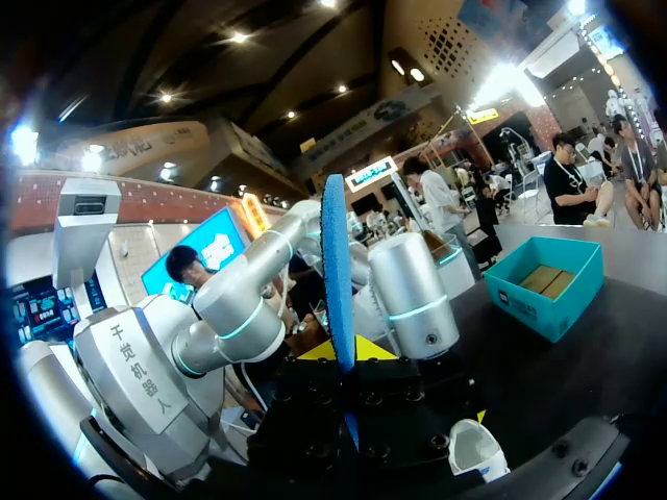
Input: I need to know: is the spot at pixel [519, 167] over 2.6 meters from the camera? Return a boolean.
Output: True
Input: Looking at this photo, what's the depth of the spot at pixel [486, 94]?
Output: Roughly 3.72 meters
Input: how much further back is the spot at pixel [450, 119] compared to the spot at pixel [445, 184]
Output: Roughly 3.02 meters
Input: What's the additional depth of the spot at pixel [364, 150] compared with the spot at pixel [360, 89]?
Output: Roughly 1.21 meters
